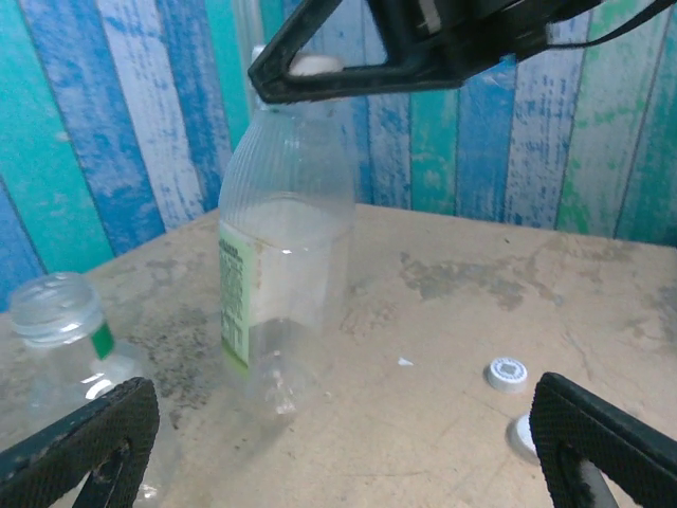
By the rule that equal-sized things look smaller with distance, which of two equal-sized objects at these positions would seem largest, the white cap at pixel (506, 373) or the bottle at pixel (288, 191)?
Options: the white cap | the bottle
the bottle

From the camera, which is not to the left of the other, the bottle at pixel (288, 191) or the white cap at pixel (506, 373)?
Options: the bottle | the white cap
the white cap

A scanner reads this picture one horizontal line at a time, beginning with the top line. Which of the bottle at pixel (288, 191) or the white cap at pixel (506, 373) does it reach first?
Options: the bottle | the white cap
the bottle

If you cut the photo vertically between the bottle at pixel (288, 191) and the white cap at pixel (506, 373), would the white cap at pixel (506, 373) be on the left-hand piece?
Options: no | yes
no

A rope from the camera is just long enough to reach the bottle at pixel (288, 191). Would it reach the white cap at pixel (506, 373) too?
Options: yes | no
no

